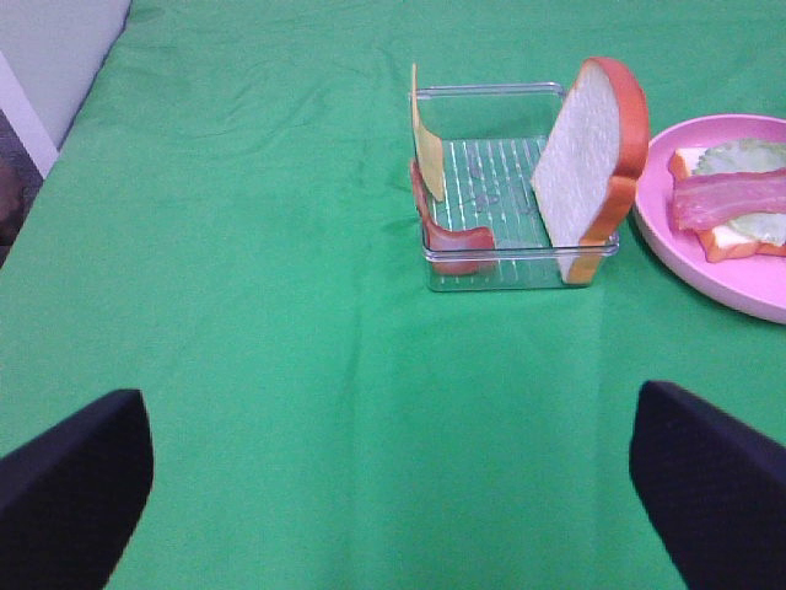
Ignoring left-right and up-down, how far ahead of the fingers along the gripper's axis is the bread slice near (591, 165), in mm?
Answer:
295mm
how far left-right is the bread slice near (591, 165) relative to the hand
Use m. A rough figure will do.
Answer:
Right: 0.14m
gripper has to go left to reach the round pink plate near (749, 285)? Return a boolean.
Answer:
False
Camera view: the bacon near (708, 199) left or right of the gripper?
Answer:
Right
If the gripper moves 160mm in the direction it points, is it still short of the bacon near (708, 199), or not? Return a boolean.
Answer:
True
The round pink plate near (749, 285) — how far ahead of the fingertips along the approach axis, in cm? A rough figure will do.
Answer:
30cm
